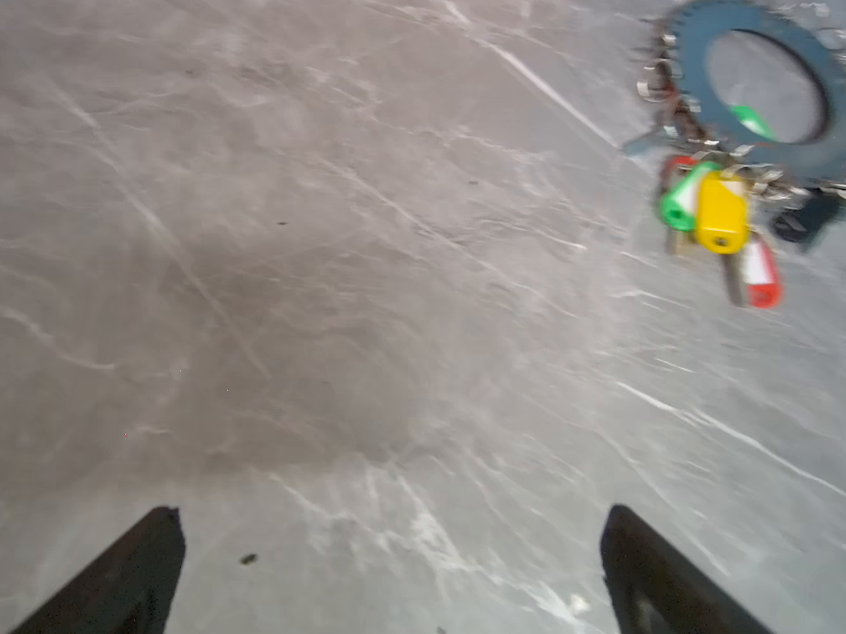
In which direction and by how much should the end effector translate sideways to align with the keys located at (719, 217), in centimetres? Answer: 17.8 cm to the right
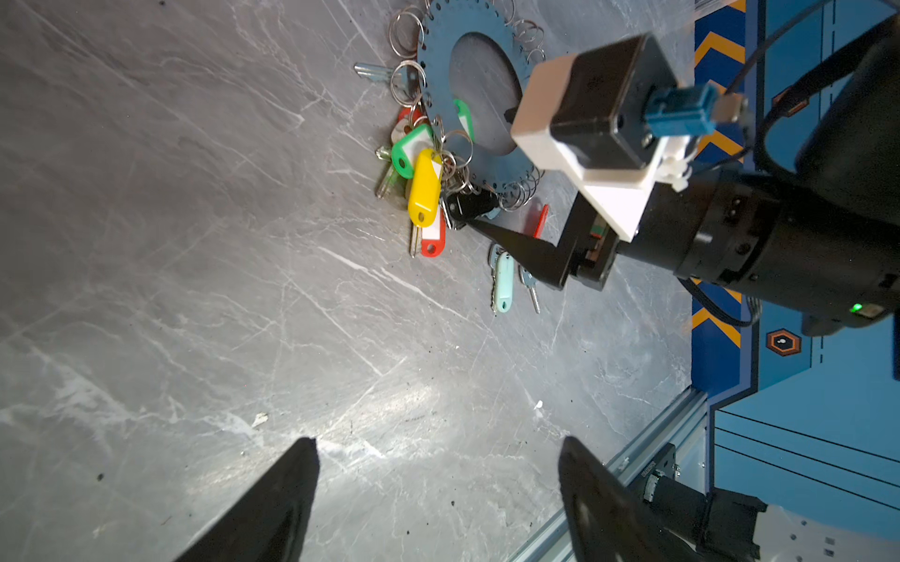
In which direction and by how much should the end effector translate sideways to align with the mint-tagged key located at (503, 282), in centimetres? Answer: 5.8 cm to the right
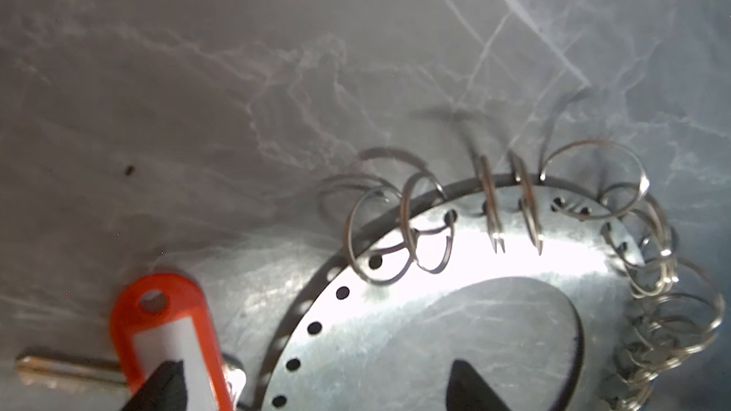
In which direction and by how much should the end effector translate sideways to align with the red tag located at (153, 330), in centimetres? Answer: 3.8 cm to the left
